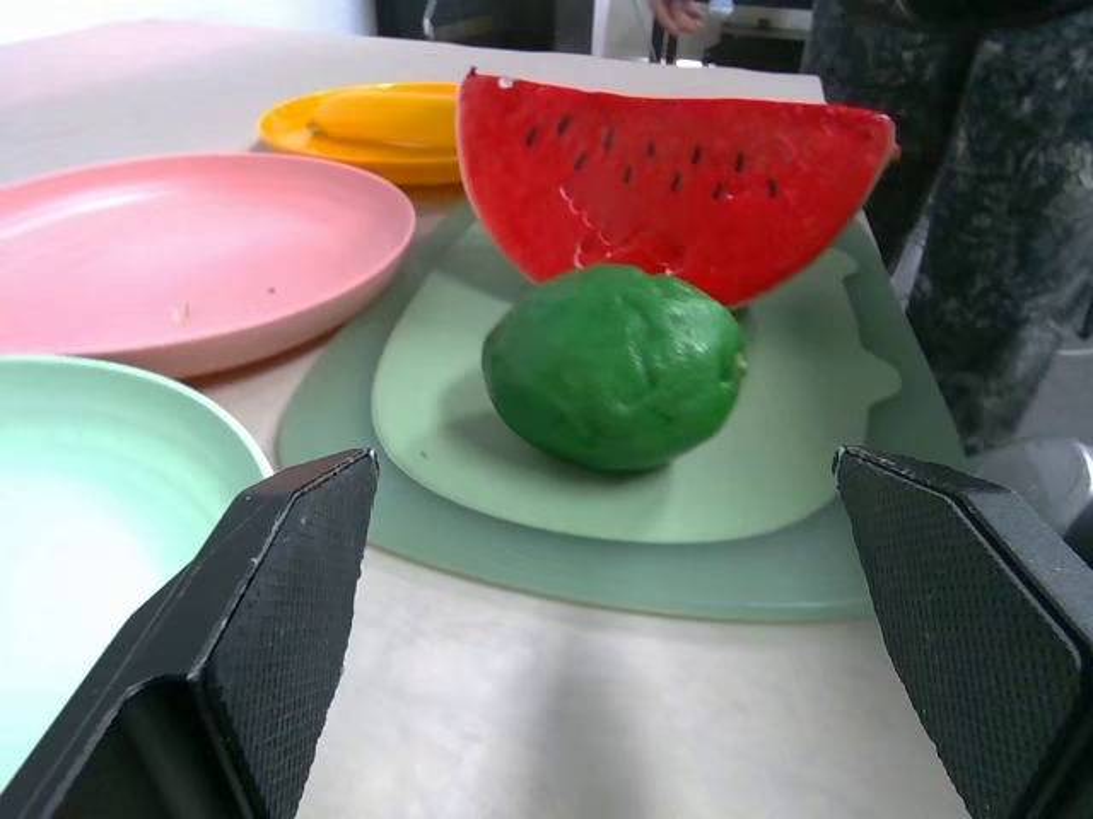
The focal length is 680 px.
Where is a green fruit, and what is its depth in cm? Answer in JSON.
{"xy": [612, 367], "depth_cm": 15.7}
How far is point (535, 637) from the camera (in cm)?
15.3
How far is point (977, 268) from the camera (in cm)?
75.1
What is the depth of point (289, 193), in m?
0.345
